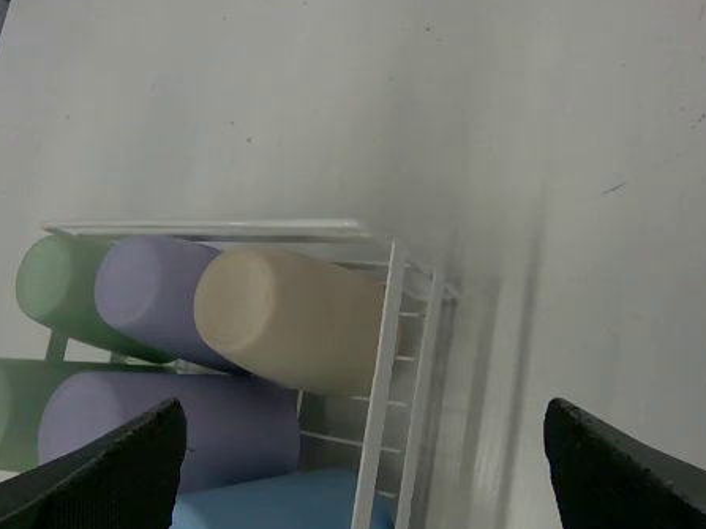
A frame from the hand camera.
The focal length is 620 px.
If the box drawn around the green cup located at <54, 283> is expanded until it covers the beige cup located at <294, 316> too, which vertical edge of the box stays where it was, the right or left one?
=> left
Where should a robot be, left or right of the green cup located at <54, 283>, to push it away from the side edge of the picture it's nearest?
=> left
